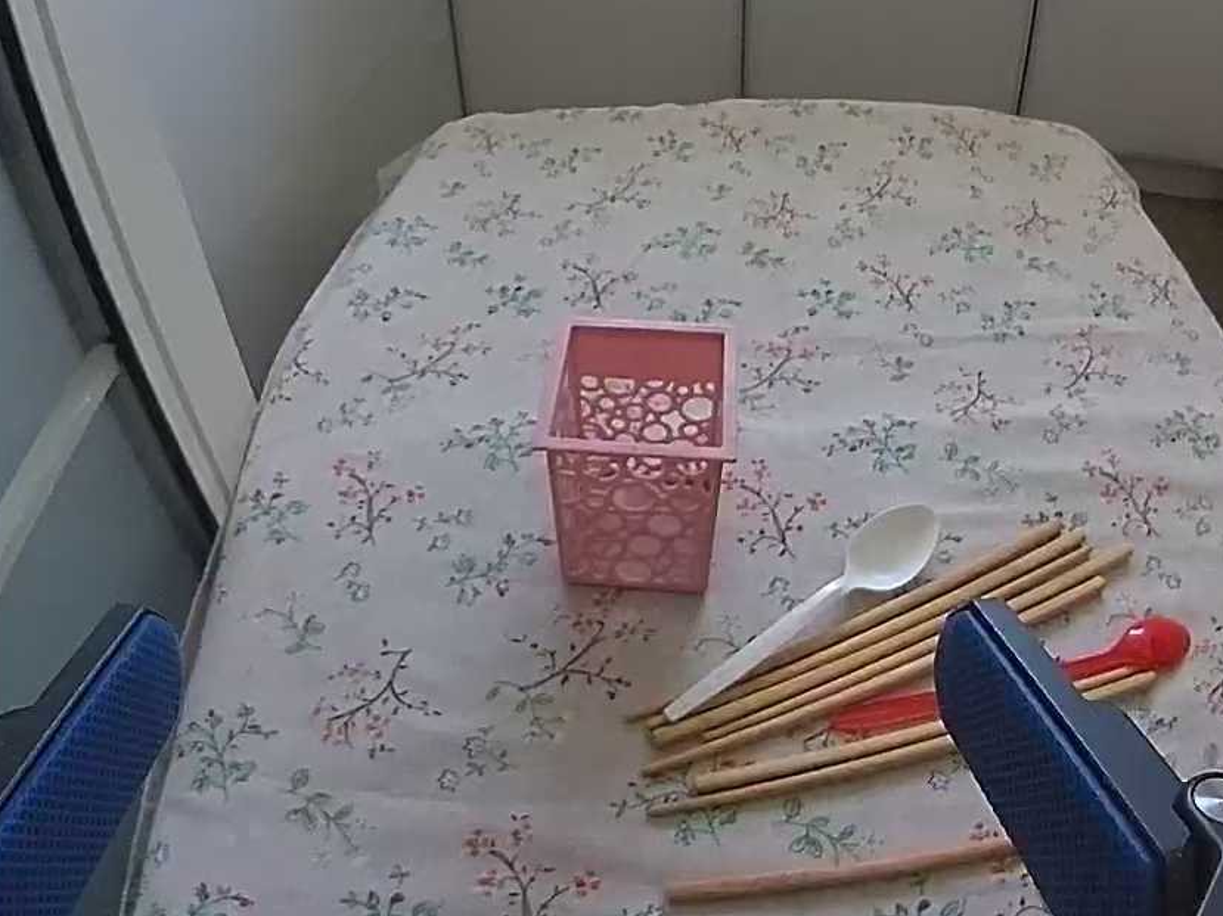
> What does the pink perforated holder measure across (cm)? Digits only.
7.3
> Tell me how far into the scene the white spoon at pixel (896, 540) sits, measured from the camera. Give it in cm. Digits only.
41.1
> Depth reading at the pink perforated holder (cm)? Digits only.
42.1
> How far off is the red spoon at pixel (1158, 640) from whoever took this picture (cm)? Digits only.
35.0
